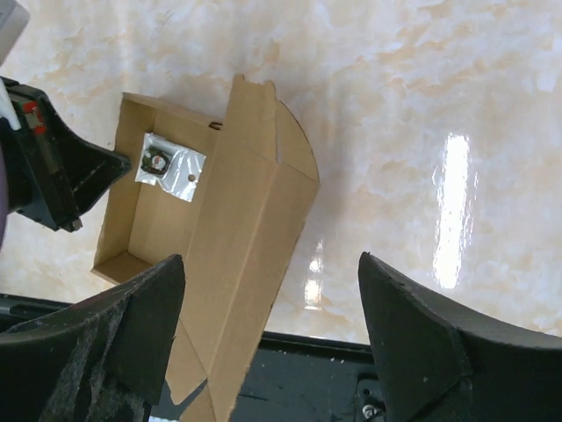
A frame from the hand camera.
Q: From the small plastic packet at (169, 164) to the box at (234, 236): what is the 3D move in camera-relative left/right, up/down and forward/back?
A: left 3.2 inches / up 2.6 inches / back 4.2 inches
B: right 3.2 inches / up 2.6 inches / back 4.2 inches
C: right 3.2 inches / down 2.6 inches / back 4.2 inches
D: left 3.2 inches / down 2.6 inches / back 4.2 inches
A: C
Q: Fingers open to 4 inches. Is the small plastic packet too wide for them?
A: No
B: Yes
A: A
